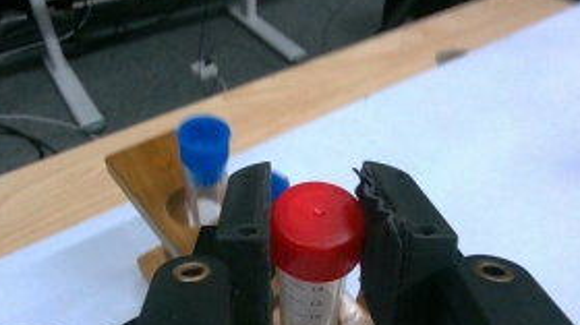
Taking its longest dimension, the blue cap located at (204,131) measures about 20 mm.
